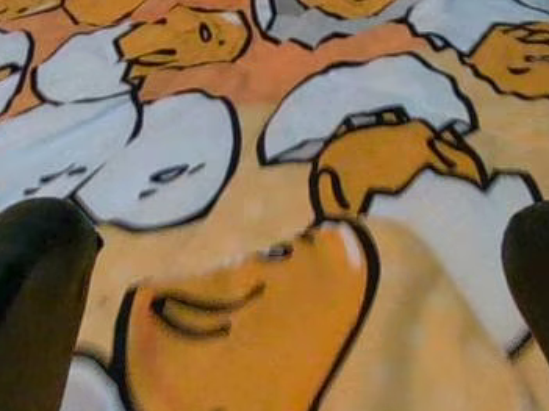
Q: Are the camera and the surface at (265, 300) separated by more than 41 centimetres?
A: No
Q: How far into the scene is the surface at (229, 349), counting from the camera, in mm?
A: It's roughly 250 millimetres from the lens.
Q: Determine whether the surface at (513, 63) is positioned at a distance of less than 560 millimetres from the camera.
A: Yes
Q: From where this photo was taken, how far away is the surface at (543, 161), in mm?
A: The depth is 344 millimetres.
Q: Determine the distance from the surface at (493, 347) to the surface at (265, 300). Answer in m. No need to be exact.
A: It's about 0.09 metres.
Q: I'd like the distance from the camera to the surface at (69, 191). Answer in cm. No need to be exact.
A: 37 centimetres, roughly.
